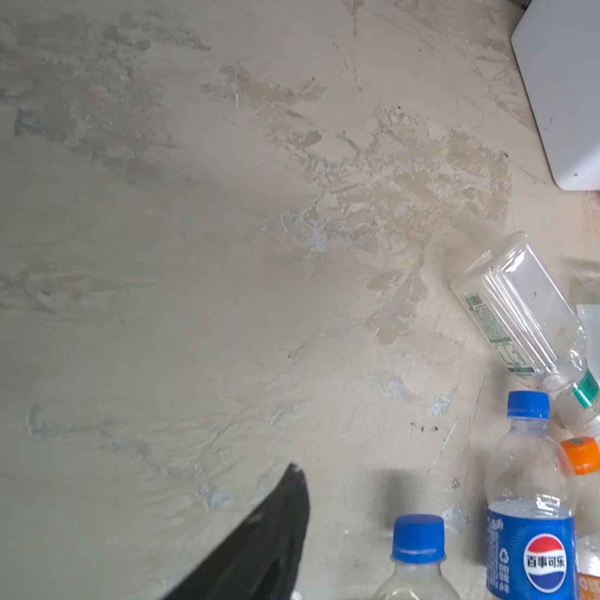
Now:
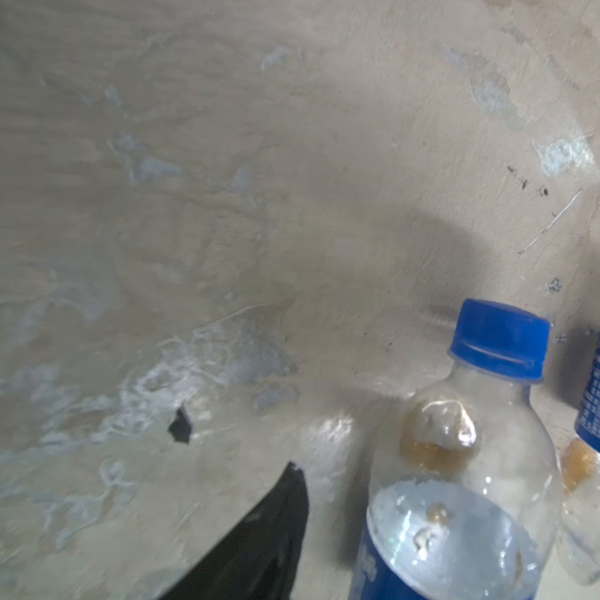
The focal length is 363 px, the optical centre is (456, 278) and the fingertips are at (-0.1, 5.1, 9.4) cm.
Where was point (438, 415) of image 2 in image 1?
out of view
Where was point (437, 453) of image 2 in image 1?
out of view
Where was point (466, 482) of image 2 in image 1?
out of view
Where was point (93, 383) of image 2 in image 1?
out of view
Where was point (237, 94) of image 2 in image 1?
[258, 442]
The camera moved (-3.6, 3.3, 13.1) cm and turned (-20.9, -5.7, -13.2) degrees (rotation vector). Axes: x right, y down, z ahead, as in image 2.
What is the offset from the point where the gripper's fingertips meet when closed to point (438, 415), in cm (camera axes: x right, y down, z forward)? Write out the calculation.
Same point in image 1: out of view, so can't triangulate
Depth ≈ 11.3 cm
Right of the camera ≈ -0.6 cm
Down from the camera ≈ 4.0 cm
From the fingertips = (right, down, depth) − fingertips = (-0.6, 4.0, 11.3) − (-0.1, 5.1, 9.4) = (-0.5, -1.1, 1.9) cm
Is that point where the fingertips would close? no
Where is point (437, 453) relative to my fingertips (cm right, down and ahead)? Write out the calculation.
Same point in image 1: out of view, so can't triangulate
Depth ≈ 10.6 cm
Right of the camera ≈ -0.6 cm
Down from the camera ≈ 4.8 cm
From the fingertips = (right, down, depth) − fingertips = (-0.6, 4.8, 10.6) − (-0.1, 5.1, 9.4) = (-0.5, -0.3, 1.2) cm
Is that point where the fingertips would close? maybe
